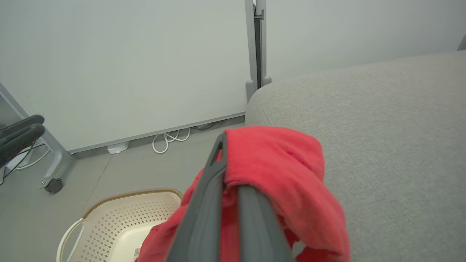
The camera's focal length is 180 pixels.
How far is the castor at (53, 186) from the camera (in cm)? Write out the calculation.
Real size ≈ 6.8 cm
Endpoints: (49, 192), (60, 179)
Size in the image = √((60 - 49)² + (192 - 179)²) = 17 px
Depth = focal length × real size / size in the image = 180 × 6.8 / 17 = 72.0 cm
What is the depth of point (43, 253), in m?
0.54
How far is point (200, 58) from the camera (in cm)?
69.9
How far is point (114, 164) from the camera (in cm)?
83.2
